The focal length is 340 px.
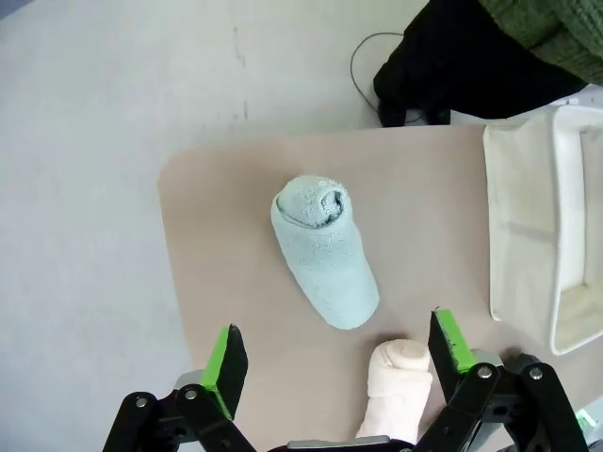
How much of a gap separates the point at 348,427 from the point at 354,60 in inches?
47.46

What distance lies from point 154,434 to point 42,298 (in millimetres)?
1683

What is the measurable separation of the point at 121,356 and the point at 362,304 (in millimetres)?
1392

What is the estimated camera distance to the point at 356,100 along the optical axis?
3.980 feet

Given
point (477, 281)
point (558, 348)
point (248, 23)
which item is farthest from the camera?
point (248, 23)

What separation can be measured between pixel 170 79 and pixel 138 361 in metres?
1.196

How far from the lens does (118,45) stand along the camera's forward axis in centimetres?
113.3

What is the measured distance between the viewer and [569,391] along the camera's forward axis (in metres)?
0.480

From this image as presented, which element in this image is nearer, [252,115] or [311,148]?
[311,148]

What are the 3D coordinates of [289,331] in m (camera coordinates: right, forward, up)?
(-0.012, 0.424, -0.130)

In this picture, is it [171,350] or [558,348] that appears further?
[171,350]

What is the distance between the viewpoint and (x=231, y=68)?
117.4 centimetres

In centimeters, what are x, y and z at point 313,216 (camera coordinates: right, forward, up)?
(0.8, 20.8, 0.9)

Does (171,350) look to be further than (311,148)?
Yes

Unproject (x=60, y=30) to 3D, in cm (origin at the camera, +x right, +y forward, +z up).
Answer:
(-110.2, 110.4, 92.2)

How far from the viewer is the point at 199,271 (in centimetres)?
40.7

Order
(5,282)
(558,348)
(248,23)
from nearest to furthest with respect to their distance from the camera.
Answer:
1. (558,348)
2. (248,23)
3. (5,282)

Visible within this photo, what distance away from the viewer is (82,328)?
1.300m

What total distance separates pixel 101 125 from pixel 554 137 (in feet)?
4.703

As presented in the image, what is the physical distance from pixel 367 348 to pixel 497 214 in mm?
246

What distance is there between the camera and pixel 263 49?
1.169 meters

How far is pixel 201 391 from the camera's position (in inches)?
3.85

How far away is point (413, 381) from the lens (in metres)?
0.360
